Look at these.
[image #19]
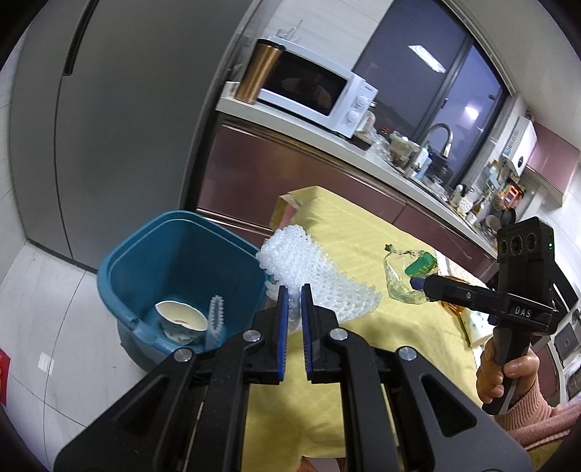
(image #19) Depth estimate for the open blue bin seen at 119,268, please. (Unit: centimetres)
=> ~21.2 centimetres
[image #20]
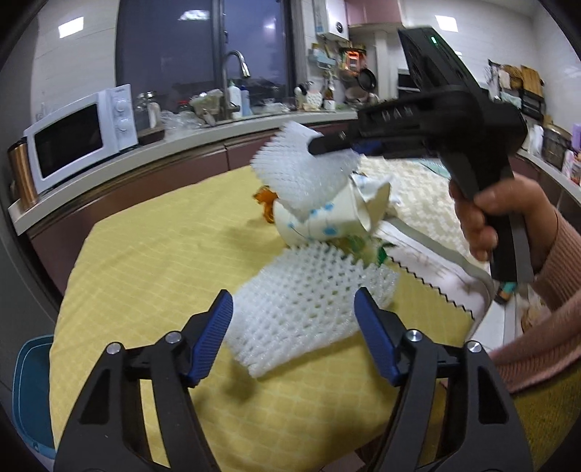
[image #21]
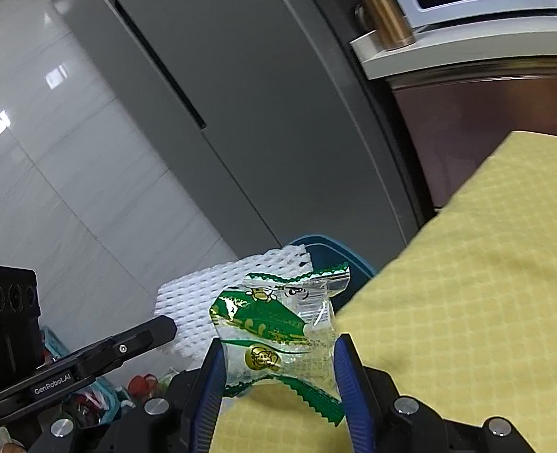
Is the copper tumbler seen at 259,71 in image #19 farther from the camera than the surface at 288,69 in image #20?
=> No
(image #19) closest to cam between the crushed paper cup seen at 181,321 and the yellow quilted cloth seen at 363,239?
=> The crushed paper cup
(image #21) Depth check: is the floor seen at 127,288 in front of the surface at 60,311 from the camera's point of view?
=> No
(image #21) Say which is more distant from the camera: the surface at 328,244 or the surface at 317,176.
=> The surface at 317,176
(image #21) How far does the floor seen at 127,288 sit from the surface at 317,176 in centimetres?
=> ~93.6 centimetres
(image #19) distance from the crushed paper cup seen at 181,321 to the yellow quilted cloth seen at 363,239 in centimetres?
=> ~35.1 centimetres
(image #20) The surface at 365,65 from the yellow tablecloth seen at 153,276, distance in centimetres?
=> ~253.1 centimetres
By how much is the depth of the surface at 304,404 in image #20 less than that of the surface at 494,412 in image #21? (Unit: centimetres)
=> 2.4 centimetres
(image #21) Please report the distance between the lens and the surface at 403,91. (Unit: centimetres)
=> ~55.4 centimetres
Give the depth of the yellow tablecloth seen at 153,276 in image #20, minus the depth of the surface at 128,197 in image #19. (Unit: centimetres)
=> -34.2 centimetres
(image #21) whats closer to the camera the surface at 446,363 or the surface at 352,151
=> The surface at 446,363
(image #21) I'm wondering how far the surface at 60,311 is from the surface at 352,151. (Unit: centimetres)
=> ~119.7 centimetres
